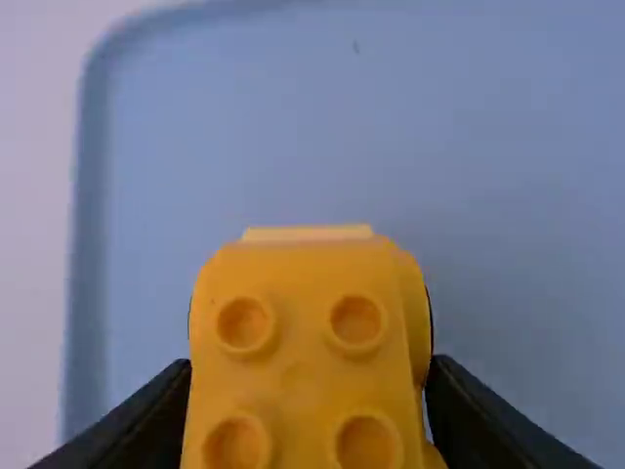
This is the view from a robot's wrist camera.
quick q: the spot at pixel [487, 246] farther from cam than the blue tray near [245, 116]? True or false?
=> false
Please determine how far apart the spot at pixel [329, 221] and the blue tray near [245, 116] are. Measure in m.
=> 0.061 m
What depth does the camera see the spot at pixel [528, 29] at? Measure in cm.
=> 16.2 cm
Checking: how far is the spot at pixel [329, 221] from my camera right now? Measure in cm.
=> 14.7 cm
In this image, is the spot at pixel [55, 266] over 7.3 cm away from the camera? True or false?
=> true
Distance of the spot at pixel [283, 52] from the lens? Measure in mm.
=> 173 mm
